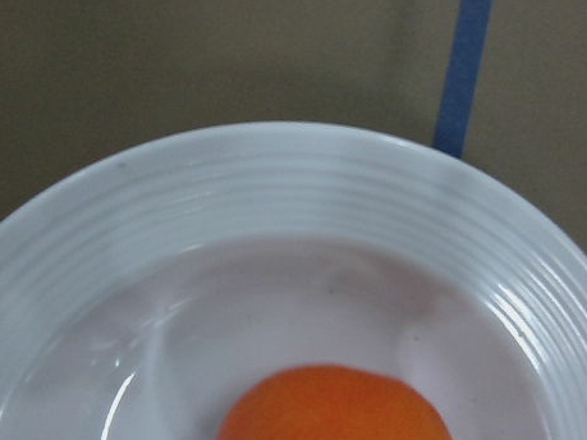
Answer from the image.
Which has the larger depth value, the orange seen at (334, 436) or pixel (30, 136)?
pixel (30, 136)
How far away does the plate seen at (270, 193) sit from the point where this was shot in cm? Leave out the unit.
15.2
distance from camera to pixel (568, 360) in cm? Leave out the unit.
16.5
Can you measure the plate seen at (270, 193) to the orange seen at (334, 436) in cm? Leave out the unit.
6.2
